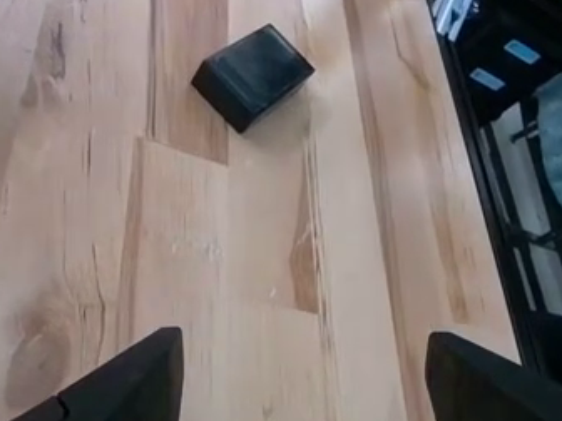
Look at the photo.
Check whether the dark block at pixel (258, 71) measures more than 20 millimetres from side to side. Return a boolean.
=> True
